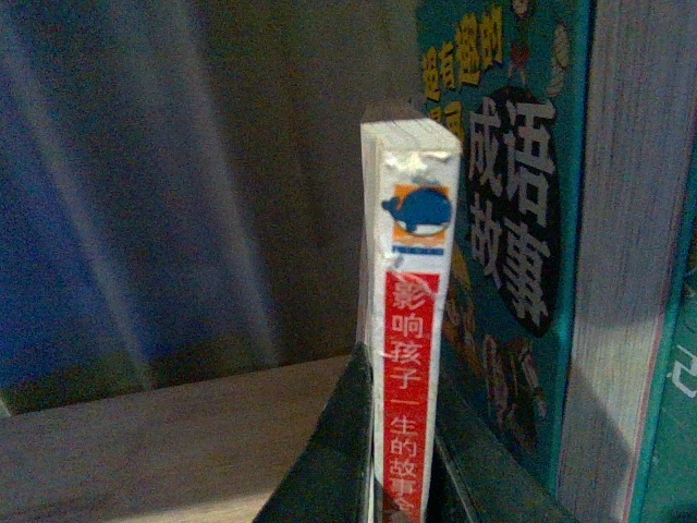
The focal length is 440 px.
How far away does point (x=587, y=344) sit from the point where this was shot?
The depth is 5.6 in.
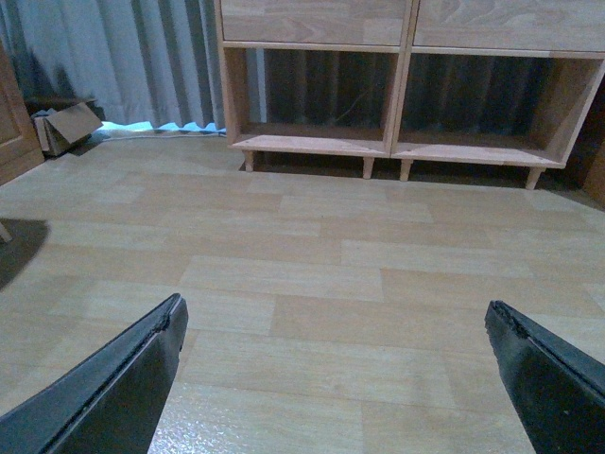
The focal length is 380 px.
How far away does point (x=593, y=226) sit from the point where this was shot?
The depth is 46.0 in.
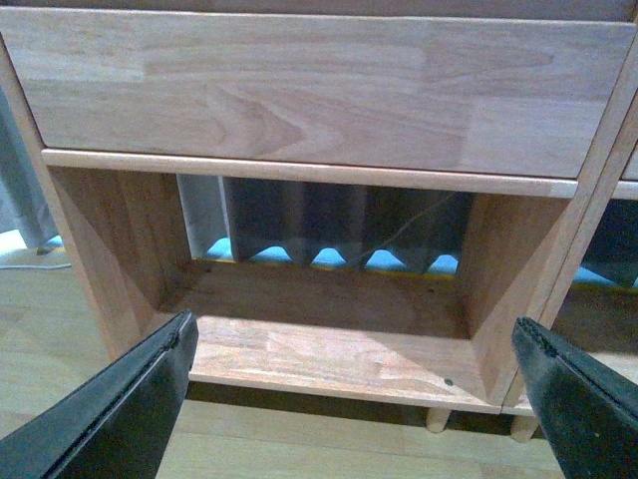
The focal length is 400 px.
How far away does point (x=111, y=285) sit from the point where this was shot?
The depth is 22.0 in.
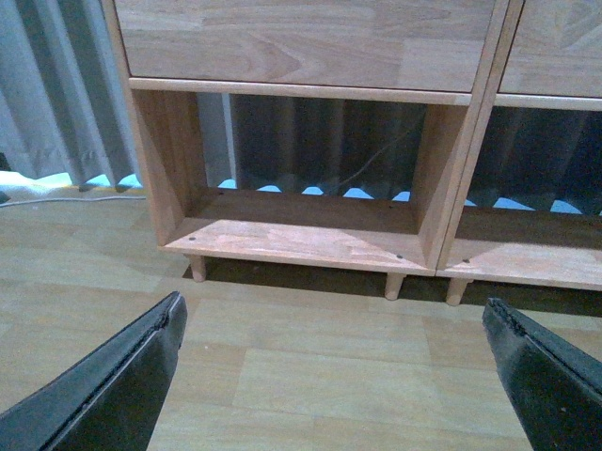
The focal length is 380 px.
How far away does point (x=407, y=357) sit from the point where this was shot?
The depth is 28.5 in.
